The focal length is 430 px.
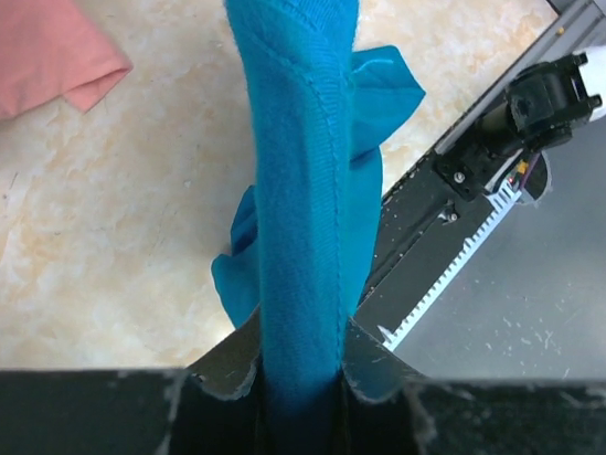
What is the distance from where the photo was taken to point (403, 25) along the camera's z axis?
1.929ft

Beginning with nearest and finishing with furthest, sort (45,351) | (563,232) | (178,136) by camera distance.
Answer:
1. (45,351)
2. (178,136)
3. (563,232)

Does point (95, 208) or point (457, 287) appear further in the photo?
point (457, 287)

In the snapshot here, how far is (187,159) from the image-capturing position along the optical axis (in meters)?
0.482

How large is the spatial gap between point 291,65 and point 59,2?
0.466 metres

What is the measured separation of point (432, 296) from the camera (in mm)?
529

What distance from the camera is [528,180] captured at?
598 mm

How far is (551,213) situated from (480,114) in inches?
6.73

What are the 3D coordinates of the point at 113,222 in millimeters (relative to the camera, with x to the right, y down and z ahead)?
(-200, -5, 451)

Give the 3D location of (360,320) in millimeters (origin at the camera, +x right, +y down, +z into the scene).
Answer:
(14, 23, 107)

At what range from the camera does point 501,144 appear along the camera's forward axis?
0.541 m

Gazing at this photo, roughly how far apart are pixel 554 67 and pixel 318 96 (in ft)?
1.553

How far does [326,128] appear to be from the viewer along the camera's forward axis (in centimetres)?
7.4

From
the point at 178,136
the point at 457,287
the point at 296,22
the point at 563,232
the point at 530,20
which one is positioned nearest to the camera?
the point at 296,22

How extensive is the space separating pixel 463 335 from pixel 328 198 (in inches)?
20.24

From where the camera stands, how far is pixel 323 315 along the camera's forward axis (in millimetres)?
81

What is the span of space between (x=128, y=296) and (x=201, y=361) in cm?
39.3

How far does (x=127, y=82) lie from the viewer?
0.478 m

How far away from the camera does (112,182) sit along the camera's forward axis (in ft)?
1.499

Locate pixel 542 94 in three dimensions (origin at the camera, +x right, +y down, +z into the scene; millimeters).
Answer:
(250, -139, 452)

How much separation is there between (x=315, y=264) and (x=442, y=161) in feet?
1.706

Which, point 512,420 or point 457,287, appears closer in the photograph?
point 512,420

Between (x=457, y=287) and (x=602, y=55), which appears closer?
(x=602, y=55)
